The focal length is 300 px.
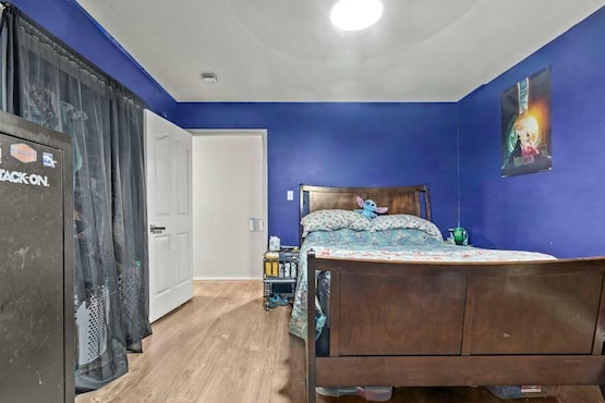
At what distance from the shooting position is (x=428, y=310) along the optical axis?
1.43 m

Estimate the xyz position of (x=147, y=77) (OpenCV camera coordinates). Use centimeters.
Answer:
(-150, -120, 298)

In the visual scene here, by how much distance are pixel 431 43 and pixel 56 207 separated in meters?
2.66

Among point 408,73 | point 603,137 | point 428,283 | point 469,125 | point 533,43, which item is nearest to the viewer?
point 428,283

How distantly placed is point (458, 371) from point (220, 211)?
12.1 feet

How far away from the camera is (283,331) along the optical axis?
101 inches

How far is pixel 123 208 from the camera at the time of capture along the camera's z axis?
2228 millimetres

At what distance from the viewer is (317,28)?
2.23 metres

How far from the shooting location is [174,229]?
307cm

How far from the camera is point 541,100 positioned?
8.41ft

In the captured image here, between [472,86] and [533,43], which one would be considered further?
[472,86]

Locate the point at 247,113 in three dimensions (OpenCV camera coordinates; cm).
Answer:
(-67, -107, 376)

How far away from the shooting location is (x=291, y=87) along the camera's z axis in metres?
3.32

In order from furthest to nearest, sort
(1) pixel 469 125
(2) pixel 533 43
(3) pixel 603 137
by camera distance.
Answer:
(1) pixel 469 125 → (2) pixel 533 43 → (3) pixel 603 137

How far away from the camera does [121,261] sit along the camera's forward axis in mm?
2162

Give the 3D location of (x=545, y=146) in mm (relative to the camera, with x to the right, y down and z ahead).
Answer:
(1987, -446, 2504)

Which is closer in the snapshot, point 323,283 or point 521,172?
point 323,283

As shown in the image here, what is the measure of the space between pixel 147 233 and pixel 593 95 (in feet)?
11.5

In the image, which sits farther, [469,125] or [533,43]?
[469,125]

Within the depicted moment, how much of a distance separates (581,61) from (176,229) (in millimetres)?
3650

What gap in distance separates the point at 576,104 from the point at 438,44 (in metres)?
1.08

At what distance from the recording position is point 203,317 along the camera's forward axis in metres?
2.88

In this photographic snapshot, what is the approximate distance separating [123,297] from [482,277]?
2323mm
